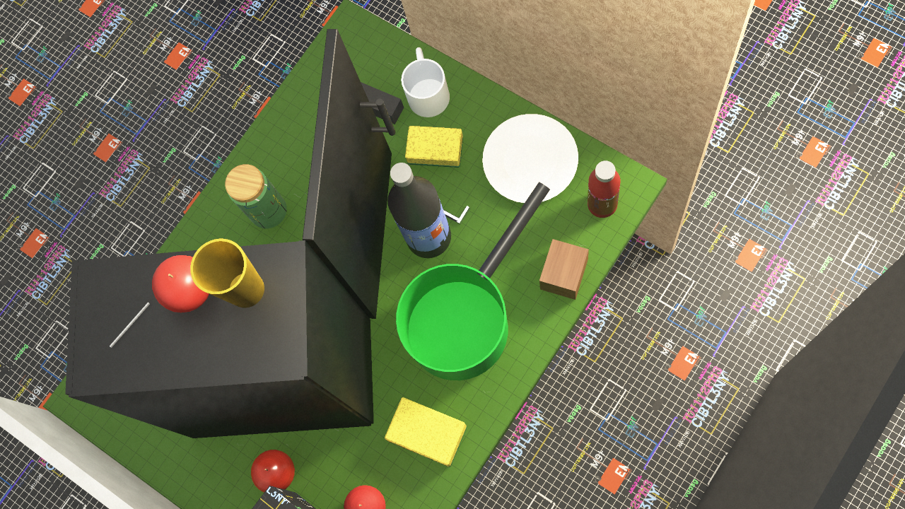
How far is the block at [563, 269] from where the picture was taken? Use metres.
Around 1.67 m
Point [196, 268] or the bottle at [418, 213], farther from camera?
The bottle at [418, 213]
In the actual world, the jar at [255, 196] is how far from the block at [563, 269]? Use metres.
Around 0.50 m
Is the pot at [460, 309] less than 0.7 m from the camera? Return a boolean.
False
